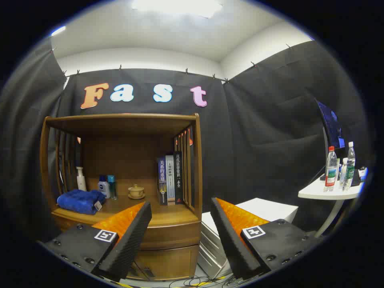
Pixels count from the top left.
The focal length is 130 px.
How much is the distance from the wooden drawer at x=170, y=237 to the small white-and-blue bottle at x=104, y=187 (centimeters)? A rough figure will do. ~44 cm
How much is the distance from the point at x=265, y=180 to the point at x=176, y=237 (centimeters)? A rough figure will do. ~103 cm
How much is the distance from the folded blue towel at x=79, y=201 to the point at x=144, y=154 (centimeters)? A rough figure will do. ~47 cm
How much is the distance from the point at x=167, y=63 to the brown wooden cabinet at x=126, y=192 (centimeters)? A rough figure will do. ~187 cm
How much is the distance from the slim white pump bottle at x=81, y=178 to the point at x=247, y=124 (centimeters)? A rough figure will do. ~149 cm
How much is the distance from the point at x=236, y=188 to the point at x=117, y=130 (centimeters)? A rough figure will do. ~133 cm
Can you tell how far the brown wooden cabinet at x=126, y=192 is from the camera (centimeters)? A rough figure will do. ~64 cm
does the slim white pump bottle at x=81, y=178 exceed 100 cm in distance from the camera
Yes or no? no
